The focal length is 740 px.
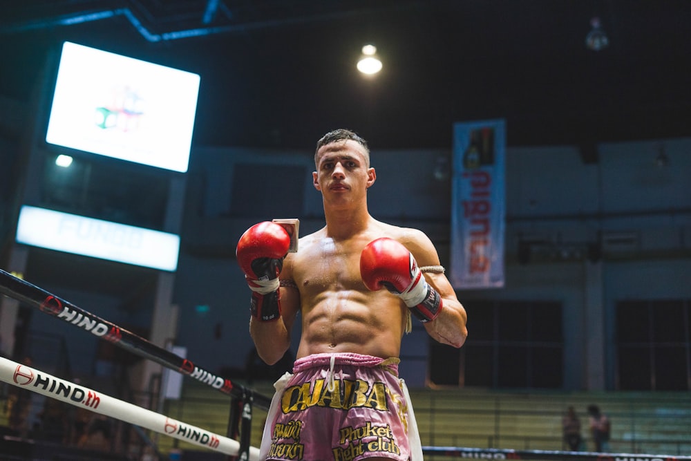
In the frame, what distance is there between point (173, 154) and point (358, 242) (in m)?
7.09

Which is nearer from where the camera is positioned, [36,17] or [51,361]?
[36,17]

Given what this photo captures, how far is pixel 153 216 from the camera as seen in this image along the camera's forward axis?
13.9m

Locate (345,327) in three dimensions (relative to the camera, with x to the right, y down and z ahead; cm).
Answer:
(0, 31, 232)

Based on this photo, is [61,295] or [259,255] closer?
[259,255]

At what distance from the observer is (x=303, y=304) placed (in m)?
2.51

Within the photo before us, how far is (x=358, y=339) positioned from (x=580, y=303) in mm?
13417

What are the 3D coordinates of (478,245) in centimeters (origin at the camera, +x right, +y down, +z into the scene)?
(223, 25, 1233)

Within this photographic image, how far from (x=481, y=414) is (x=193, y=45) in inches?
318

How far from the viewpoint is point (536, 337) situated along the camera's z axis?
14.7 metres

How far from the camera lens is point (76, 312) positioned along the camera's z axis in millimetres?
2146

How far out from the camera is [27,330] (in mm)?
12562

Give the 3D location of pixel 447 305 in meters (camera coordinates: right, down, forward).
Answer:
(0.33, 0.24, 2.35)

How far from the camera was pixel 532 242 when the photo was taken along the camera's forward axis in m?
14.6

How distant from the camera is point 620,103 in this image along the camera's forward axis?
1270cm

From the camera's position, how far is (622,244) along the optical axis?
14609mm

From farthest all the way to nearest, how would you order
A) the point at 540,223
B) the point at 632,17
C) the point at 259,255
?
the point at 540,223 > the point at 632,17 > the point at 259,255

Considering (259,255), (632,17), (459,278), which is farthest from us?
(459,278)

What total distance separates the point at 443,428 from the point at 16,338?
25.2 ft

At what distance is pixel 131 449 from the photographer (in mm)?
11906

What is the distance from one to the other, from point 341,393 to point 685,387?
13.1 m

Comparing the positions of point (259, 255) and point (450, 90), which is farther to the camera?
point (450, 90)

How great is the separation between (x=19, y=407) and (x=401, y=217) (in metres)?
9.15
